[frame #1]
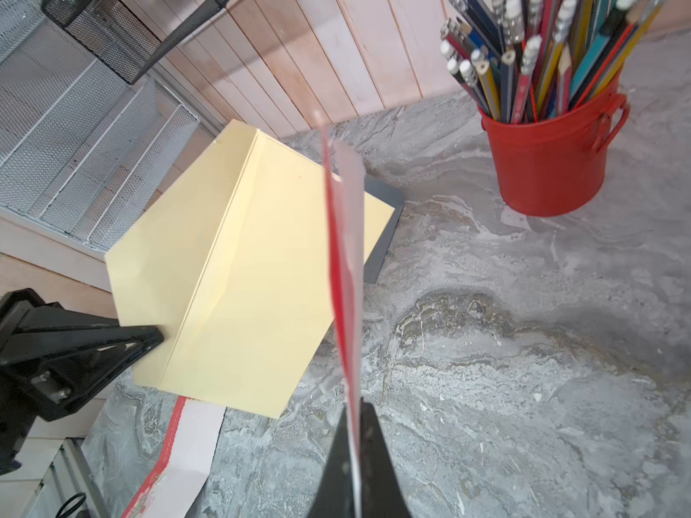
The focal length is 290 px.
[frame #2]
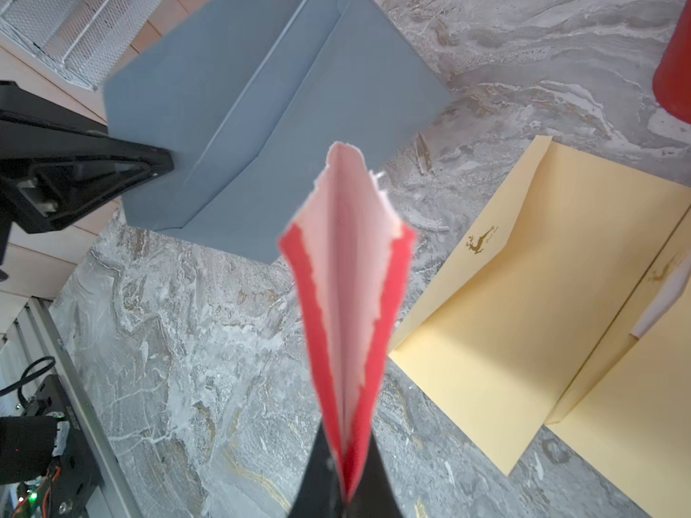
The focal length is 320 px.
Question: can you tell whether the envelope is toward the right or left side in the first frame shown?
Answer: left

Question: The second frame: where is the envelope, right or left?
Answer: right

